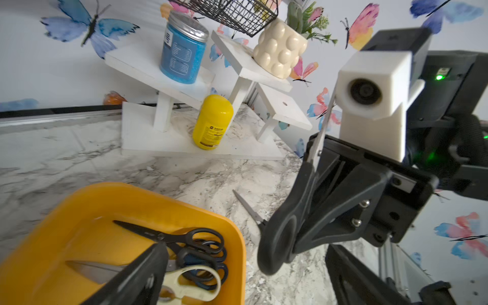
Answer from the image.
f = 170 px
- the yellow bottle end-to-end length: 0.129 m.
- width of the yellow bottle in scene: 0.069 m.
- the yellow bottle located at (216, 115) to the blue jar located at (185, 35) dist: 0.147 m.
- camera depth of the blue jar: 0.263 m.
